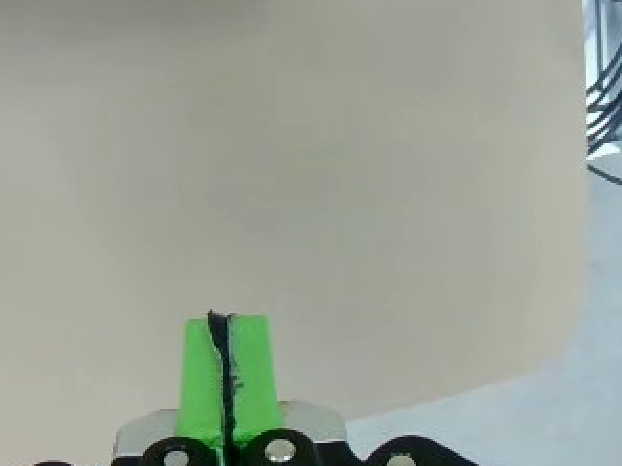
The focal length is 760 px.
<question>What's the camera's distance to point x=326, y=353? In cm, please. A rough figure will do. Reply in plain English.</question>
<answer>From where the picture was taken, point x=326, y=353 is about 49 cm away.</answer>
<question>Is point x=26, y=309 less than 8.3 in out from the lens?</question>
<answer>No</answer>
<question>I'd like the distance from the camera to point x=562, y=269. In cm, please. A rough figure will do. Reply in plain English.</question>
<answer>The camera is separated from point x=562, y=269 by 49 cm.</answer>
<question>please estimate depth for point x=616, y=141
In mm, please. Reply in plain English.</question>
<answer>The z-distance from the camera to point x=616, y=141 is 599 mm.</answer>
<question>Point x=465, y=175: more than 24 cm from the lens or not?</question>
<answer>Yes</answer>
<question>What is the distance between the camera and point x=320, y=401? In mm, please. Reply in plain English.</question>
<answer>In this image, the depth of point x=320, y=401 is roughly 506 mm.</answer>
